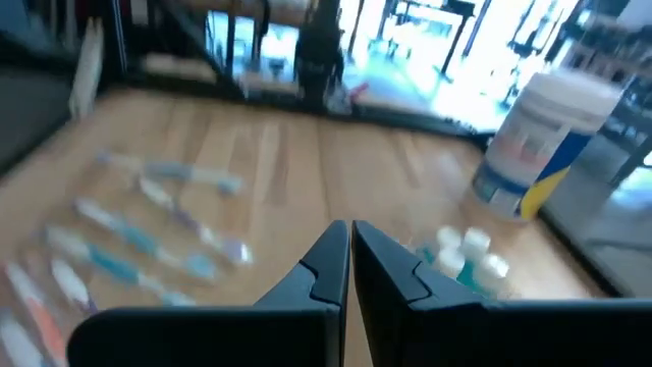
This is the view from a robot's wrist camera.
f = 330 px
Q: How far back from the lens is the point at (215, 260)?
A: 0.331 meters
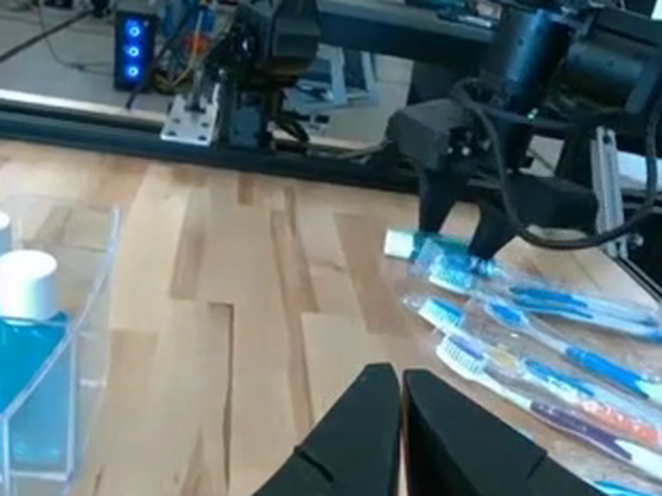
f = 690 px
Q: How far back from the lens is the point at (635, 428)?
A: 0.400 meters
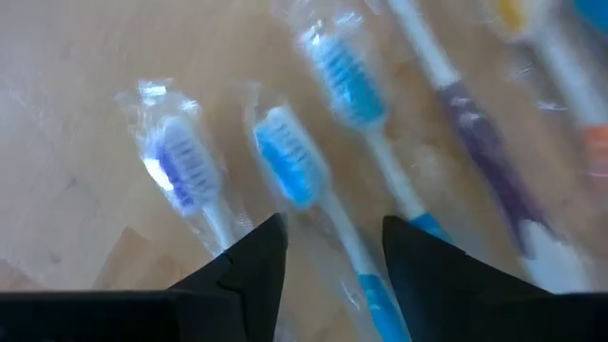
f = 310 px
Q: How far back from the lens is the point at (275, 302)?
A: 0.089 meters
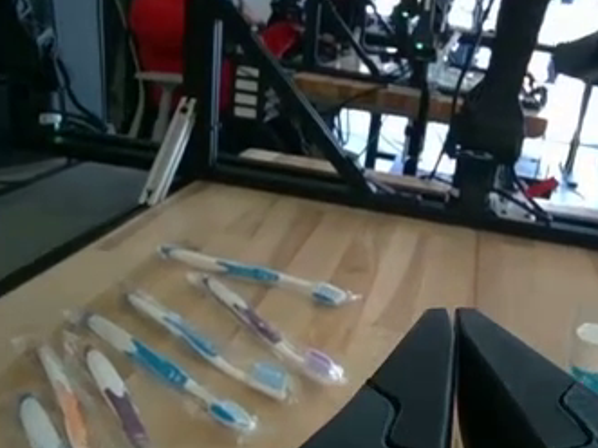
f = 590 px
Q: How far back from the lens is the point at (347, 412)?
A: 0.066 meters
